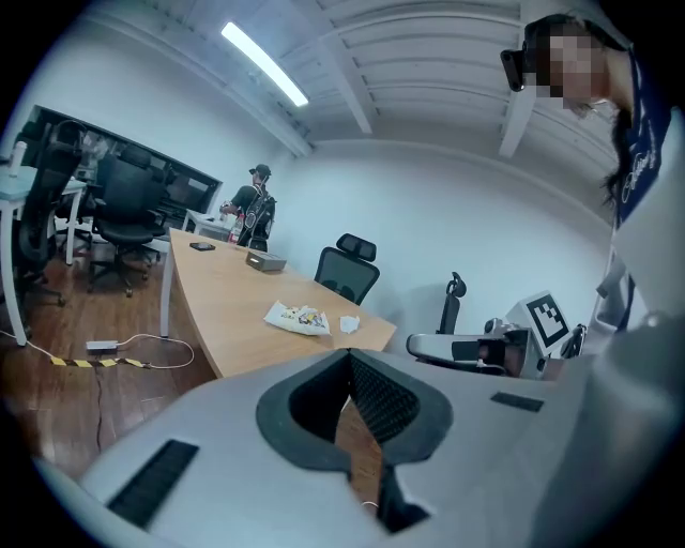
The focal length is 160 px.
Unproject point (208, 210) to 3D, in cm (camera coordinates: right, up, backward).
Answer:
(-232.9, 105.3, -218.1)

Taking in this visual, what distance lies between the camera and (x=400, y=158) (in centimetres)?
170.5

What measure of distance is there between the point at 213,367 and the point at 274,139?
362.2 centimetres

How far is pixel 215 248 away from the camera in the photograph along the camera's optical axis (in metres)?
0.744

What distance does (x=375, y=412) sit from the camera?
0.073 metres

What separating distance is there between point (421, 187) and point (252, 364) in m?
1.998

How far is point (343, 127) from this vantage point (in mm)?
2073

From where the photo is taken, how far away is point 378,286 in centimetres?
167.3

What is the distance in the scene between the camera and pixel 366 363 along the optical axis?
0.282ft

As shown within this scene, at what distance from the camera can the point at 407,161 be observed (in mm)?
1666

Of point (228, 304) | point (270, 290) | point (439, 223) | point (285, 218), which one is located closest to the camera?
point (228, 304)

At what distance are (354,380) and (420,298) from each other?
158.3cm

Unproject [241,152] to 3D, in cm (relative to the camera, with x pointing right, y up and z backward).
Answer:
(-175.3, 203.5, -209.9)

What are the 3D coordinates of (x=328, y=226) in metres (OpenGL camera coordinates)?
(-0.211, 0.590, -2.041)

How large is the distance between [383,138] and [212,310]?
2460 millimetres

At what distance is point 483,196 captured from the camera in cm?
127.0

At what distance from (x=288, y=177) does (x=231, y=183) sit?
3.305ft

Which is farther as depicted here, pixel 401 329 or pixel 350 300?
pixel 401 329

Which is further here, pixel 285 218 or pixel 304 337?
pixel 285 218

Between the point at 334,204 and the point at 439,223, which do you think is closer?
the point at 439,223

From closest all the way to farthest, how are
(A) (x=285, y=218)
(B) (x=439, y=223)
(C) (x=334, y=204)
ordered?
1. (B) (x=439, y=223)
2. (C) (x=334, y=204)
3. (A) (x=285, y=218)

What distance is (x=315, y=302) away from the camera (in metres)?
0.694

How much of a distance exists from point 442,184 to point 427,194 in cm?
20.7
